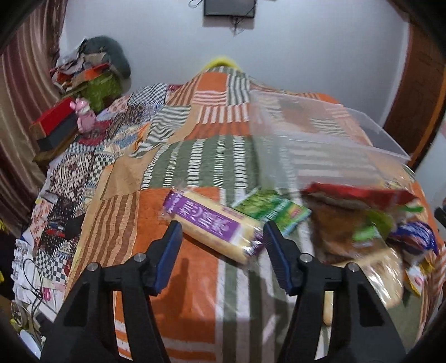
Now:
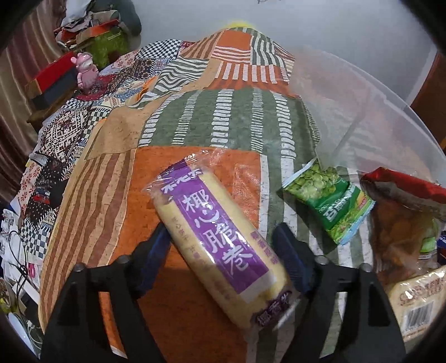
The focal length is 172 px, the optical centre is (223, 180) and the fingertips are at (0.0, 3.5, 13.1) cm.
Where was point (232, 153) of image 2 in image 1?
[200, 189]
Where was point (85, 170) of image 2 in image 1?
[103, 208]
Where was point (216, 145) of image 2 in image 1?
[191, 186]
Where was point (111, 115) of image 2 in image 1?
[116, 164]
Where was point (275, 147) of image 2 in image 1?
[231, 181]
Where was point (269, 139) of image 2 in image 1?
[227, 176]
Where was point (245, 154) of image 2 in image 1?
[210, 189]
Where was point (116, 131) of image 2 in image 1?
[124, 178]
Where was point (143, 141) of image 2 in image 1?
[143, 185]
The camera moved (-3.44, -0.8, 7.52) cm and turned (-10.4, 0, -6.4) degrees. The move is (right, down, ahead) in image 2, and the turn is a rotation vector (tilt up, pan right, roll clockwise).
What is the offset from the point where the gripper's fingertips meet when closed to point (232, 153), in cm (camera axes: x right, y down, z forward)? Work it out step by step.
Same point in image 1: (200, 189)
Lens distortion: small
With the camera's turn undone = (200, 189) rotated by (10.4, 0, 6.4) degrees = (201, 155)
Parallax in x = 201 - 232 = -31 px
Pixels from centre = 201 - 223 = -22 px
Depth = (focal length * move right - pixels from centre * move ahead) / parallax = (172 * (-3.44) - (-22) * 7.52) / (-31) = (-591.68 - (-165.44)) / (-31) = -426.24 / (-31) = 13.7 cm
Right of the camera = (x - centre x) * depth / focal length = (232 - 223) * 13.7 / 172 = 0.7 cm
Down from the camera = (y - centre y) * depth / focal length = (153 - 180) * 13.7 / 172 = -2.2 cm
From the fingertips = (right, down, depth) - fingertips = (0.7, -2.2, 13.7) - (0.0, 3.5, 13.1) = (0.7, -5.7, 0.6) cm
Between the fingers? no
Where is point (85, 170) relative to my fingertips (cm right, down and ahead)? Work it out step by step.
Same point in image 1: (103, 208)
Lens distortion: too large to triangulate
Depth ~ 17.2 cm
Right of the camera ~ -18.2 cm
Down from the camera ~ -1.3 cm
From the fingertips = (right, down, depth) - fingertips = (-18.2, -1.3, 17.2) - (0.0, 3.5, 13.1) = (-18.2, -4.8, 4.1) cm
Between the fingers? no
